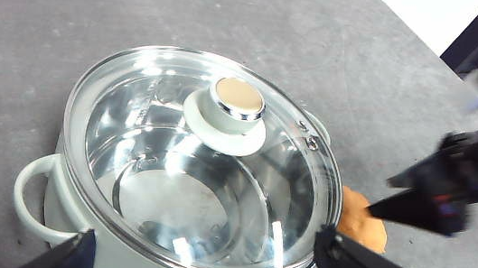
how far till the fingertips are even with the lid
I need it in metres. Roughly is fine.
0.30 m
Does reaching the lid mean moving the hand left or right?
left
